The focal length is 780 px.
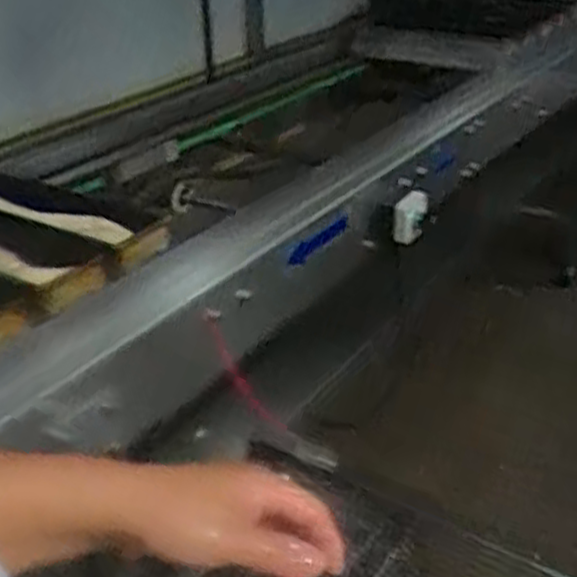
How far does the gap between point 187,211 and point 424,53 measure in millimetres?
987

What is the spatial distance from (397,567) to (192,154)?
50.43 inches

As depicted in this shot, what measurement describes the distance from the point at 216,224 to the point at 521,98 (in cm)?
124.9

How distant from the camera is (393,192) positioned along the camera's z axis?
1.442 metres

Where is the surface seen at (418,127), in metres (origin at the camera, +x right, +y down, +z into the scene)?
(0.350, -0.433, 2.140)

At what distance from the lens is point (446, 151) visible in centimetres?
190.3

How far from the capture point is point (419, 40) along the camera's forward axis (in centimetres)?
207.2

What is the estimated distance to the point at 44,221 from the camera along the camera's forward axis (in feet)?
3.275

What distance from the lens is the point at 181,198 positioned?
1.465 meters

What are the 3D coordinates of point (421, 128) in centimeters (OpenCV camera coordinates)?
(35.3, -42.4, 210.6)

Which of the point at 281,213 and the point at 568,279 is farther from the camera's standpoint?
the point at 568,279

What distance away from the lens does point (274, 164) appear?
162.4 cm

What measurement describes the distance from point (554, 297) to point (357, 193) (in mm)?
1551

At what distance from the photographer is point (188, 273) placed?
4.459ft

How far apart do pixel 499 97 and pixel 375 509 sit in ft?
5.793

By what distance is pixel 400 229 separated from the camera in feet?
4.251

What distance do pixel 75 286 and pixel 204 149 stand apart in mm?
946

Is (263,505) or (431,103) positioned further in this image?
(431,103)

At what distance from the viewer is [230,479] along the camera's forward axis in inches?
17.74

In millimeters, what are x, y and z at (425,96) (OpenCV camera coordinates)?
(374, -523, 2169)

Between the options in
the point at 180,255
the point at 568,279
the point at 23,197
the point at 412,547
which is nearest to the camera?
the point at 412,547

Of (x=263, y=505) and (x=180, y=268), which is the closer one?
(x=263, y=505)

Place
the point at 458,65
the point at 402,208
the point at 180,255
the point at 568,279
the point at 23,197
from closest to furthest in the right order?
the point at 23,197
the point at 402,208
the point at 180,255
the point at 458,65
the point at 568,279
